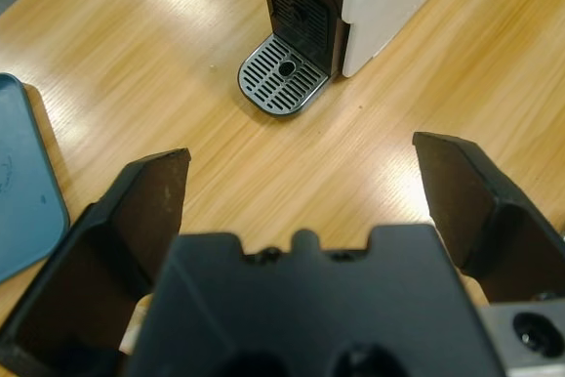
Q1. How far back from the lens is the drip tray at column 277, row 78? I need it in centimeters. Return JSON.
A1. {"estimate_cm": 31.3}

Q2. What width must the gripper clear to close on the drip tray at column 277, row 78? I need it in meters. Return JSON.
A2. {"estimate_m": 0.084}

